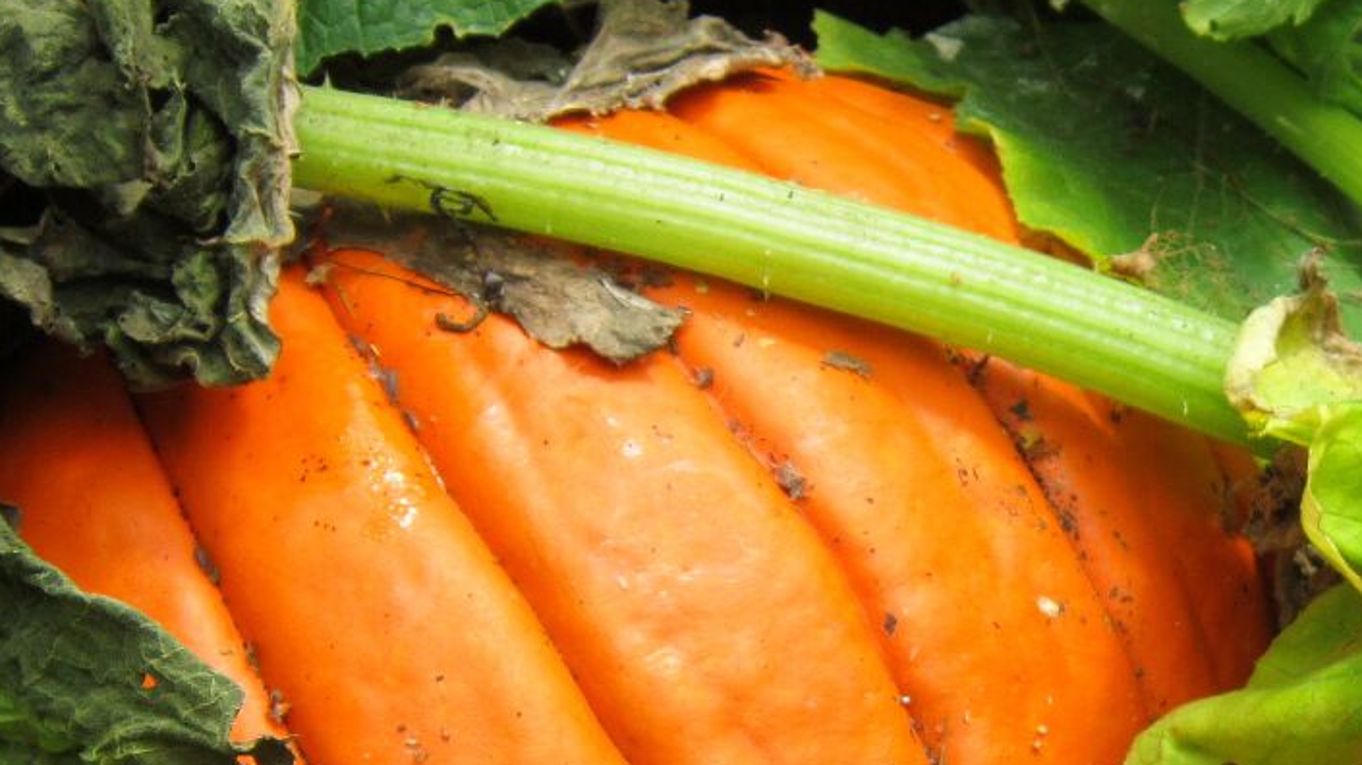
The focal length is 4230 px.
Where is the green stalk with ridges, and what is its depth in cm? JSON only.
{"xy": [779, 246], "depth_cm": 92.5}
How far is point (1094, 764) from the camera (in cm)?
96.3
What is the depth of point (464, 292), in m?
0.94
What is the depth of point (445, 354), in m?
0.93
